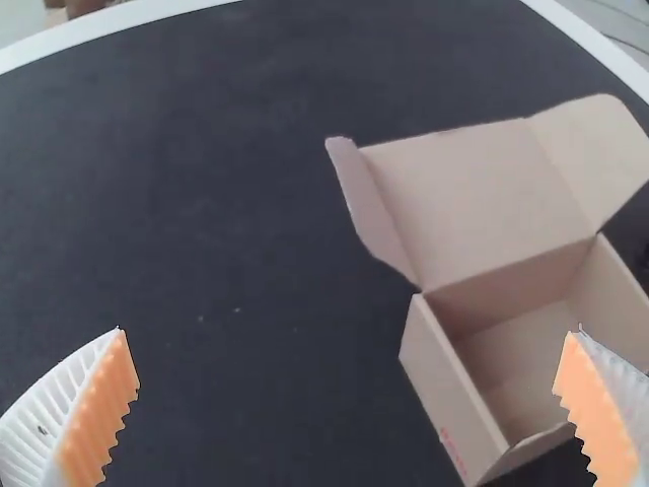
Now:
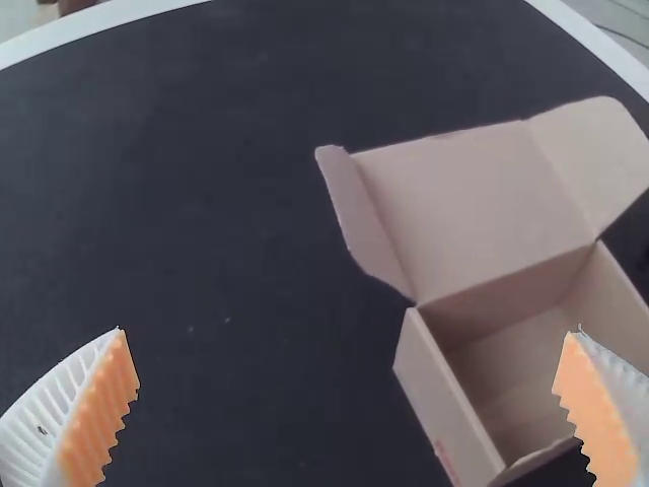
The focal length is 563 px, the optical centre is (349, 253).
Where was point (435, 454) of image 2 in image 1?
[440, 440]
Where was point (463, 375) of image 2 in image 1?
[468, 365]
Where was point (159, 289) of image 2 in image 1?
[170, 280]
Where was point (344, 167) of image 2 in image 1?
[353, 159]
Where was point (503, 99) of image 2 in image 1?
[507, 101]
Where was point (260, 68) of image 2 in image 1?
[269, 69]
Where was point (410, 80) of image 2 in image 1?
[416, 82]
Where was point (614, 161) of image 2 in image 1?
[613, 156]
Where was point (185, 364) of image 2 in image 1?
[194, 353]
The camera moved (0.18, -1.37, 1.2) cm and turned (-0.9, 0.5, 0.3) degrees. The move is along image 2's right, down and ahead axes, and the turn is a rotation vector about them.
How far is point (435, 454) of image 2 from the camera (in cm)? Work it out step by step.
Match in image 1: (440, 440)
Lens distortion: too large to triangulate
Depth by eye ≈ 38.5 cm
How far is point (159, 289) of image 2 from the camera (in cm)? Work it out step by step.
Match in image 1: (170, 280)
Lens distortion: too large to triangulate
Depth by eye ≈ 46.0 cm
